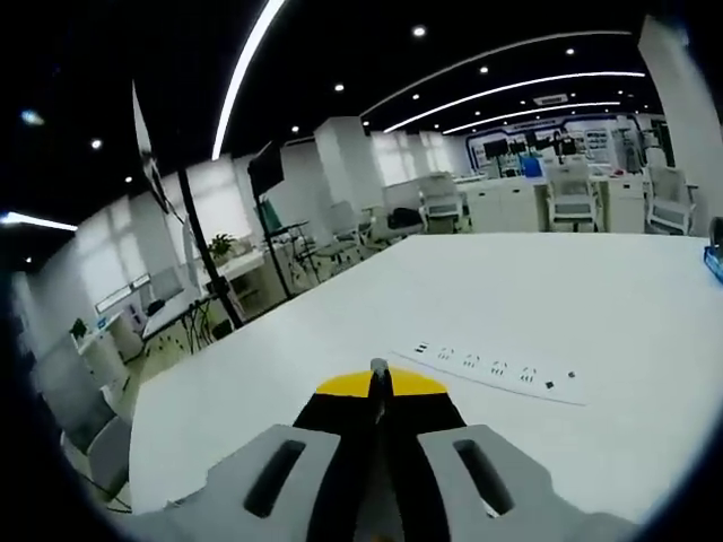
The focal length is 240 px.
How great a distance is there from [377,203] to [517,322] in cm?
444.1

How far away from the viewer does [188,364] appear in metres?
0.452

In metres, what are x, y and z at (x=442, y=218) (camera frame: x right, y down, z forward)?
(0.785, -0.528, 2.645)

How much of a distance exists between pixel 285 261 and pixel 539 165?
10.417 feet

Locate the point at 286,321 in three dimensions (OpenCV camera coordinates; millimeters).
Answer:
(-227, 148, 581)

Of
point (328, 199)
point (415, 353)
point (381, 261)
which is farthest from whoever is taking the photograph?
point (328, 199)

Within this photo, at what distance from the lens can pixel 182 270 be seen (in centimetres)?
334.6

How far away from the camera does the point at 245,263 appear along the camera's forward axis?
1.920m

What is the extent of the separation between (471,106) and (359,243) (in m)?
4.730

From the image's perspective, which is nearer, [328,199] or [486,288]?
[486,288]

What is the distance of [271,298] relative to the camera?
3.018 meters

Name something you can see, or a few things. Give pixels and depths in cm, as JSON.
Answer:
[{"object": "white power strip", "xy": [497, 367], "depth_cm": 26.2}]

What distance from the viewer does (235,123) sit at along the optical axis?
118.91 inches

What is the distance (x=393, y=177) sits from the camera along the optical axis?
217.26 inches

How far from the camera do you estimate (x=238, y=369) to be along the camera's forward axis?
1.327ft

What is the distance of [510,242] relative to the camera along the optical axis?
65.4 centimetres

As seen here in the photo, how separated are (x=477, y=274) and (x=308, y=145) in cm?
538.5

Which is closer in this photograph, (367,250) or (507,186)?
(507,186)
